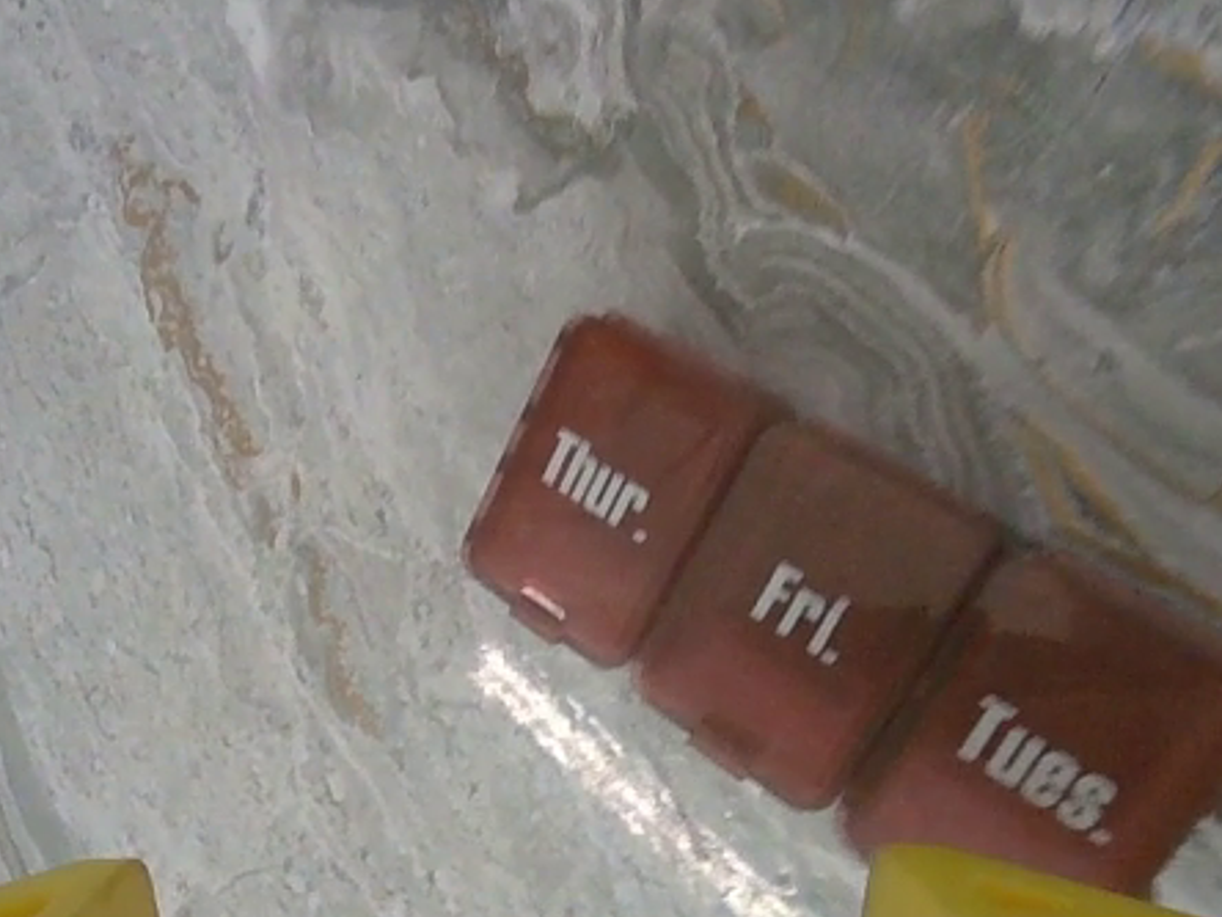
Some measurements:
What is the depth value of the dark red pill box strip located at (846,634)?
~11.9 cm.
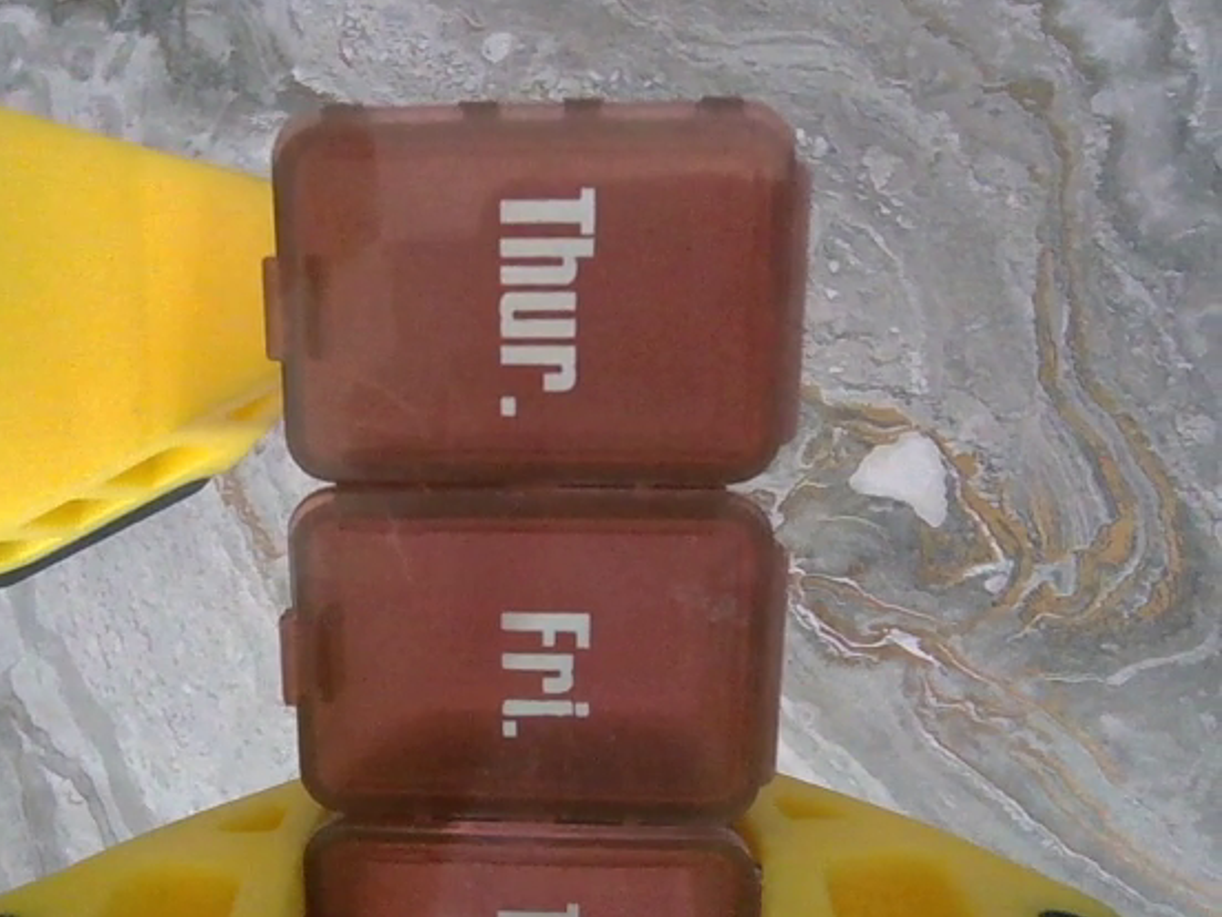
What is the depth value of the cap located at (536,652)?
~6.9 cm.
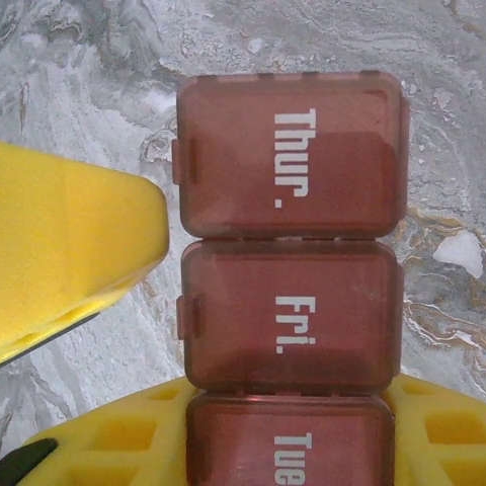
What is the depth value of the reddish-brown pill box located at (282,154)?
~6.7 cm.
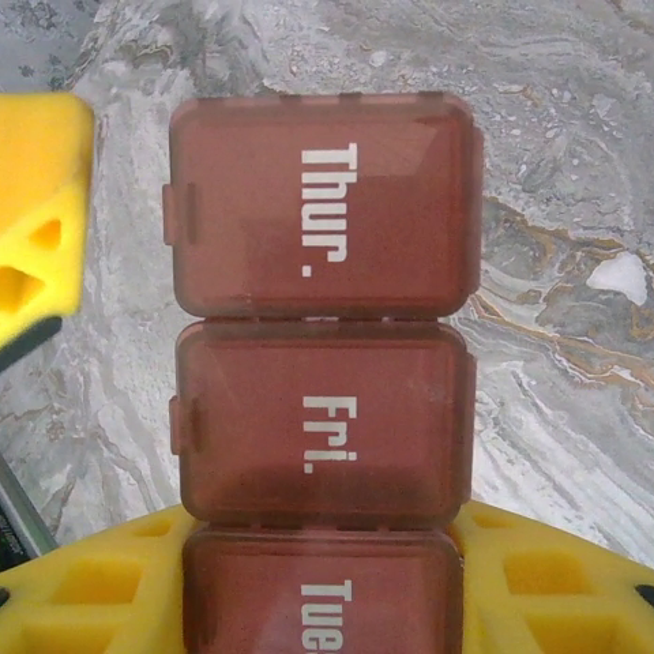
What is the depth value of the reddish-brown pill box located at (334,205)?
~6.6 cm.
